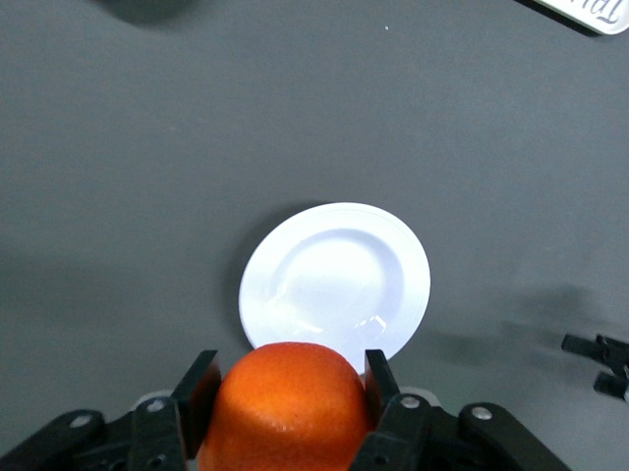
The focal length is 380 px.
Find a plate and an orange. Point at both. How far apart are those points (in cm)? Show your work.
Plate: at (334, 280), depth ≈ 45.4 cm
Orange: at (290, 407), depth ≈ 12.3 cm
Gap across the image ≈ 3.0 cm
Depth gap = 45.4 - 12.3 = 33.1 cm
Total distance = √(gap across the image² + depth gap²) = √(3.0² + 33.1²) = 33.2 cm
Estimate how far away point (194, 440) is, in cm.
12.3
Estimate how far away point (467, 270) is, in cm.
49.8
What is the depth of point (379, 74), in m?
0.40
